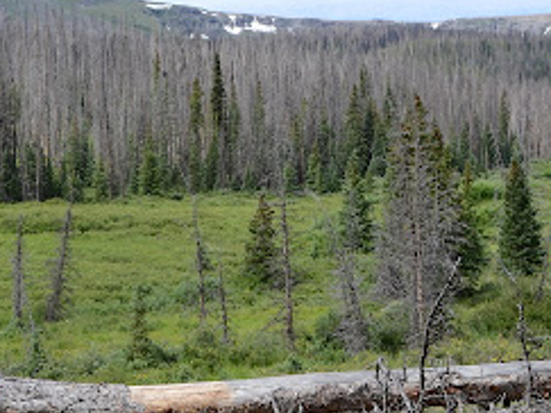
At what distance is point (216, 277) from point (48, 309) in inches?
381

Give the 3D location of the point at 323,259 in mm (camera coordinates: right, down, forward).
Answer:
(2445, 2826, 46608)

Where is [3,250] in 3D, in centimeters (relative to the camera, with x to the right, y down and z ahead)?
(-1544, 253, 4575)

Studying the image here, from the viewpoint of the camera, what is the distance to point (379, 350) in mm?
28040

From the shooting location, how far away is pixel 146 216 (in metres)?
60.2

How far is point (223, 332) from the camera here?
102ft

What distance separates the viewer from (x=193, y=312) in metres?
36.8

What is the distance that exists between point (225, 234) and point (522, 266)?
75.2ft

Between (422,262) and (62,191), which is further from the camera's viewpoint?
(62,191)

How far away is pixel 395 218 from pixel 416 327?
6643 mm

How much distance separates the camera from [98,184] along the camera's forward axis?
256 feet

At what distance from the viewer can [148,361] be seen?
1036 inches

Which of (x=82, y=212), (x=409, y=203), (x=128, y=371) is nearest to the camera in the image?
(x=128, y=371)

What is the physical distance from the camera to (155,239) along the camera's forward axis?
5371 cm

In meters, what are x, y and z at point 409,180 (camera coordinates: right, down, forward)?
(4.82, -1.04, 31.52)

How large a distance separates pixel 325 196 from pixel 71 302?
4613 centimetres

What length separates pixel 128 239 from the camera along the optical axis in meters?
53.7

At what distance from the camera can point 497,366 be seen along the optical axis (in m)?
8.76

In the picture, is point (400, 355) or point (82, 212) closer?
point (400, 355)

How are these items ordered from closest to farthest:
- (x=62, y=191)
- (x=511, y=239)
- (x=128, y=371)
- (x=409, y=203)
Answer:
(x=128, y=371), (x=409, y=203), (x=511, y=239), (x=62, y=191)

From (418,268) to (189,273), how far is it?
18.7 metres

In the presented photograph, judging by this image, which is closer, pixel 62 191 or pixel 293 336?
pixel 293 336

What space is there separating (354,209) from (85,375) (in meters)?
19.8
